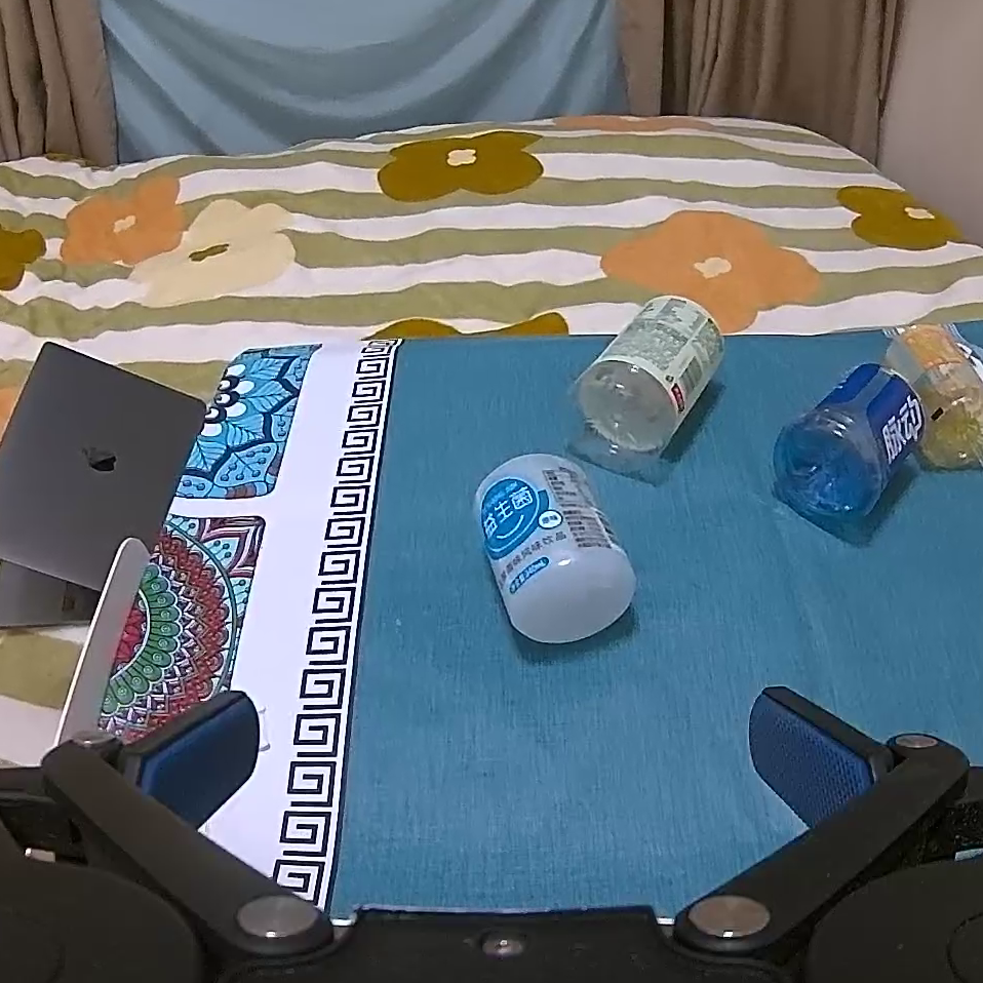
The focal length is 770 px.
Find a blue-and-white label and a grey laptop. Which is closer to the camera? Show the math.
Blue-and-white label: pixel (510, 511), depth ≈ 35.4 cm
Grey laptop: pixel (94, 446), depth ≈ 67.8 cm
Depths: 35.4 < 67.8
Closer to the camera: blue-and-white label
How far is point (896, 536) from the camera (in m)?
0.400
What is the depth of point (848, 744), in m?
0.105
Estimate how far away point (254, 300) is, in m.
0.933
